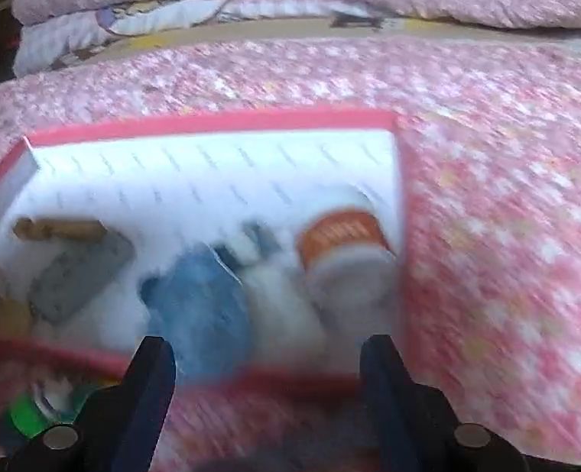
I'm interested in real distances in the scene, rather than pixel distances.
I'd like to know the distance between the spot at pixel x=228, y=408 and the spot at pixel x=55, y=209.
Around 19.6 cm
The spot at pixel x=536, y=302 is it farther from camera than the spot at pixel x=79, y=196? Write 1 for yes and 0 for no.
0
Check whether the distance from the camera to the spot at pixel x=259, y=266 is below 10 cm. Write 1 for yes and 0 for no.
0
